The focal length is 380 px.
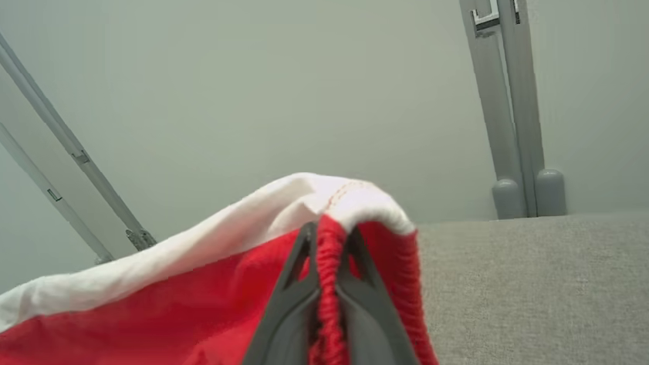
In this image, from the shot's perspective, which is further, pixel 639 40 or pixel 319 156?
pixel 319 156

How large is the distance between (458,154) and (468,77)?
0.386ft

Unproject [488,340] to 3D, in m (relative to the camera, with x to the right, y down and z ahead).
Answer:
(0.102, 0.098, 0.230)

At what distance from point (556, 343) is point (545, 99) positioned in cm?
37.9

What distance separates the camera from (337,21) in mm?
531

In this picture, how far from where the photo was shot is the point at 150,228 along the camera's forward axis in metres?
0.993

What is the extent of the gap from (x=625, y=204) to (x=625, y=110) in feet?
0.475

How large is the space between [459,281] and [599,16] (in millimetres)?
365

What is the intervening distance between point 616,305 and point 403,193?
433 millimetres

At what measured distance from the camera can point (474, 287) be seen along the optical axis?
10.67 inches

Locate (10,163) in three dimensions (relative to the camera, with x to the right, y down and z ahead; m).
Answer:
(-0.704, -0.042, 0.824)

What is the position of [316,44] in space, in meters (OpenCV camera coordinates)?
(-0.011, -0.200, 0.559)

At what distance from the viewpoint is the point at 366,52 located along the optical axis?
0.539 metres

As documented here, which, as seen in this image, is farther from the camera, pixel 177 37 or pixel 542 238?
pixel 177 37

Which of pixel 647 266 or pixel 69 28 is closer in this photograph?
pixel 647 266

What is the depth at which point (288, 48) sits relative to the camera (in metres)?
0.576

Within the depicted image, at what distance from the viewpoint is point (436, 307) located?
0.874 ft

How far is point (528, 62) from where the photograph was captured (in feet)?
1.576

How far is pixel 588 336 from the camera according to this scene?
210mm

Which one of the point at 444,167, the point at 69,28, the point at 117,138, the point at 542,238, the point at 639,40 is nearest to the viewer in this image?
the point at 542,238

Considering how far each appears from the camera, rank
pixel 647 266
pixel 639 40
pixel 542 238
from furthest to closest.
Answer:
pixel 639 40 → pixel 542 238 → pixel 647 266

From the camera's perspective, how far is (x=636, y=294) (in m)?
0.221

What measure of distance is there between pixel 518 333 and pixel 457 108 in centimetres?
37.3
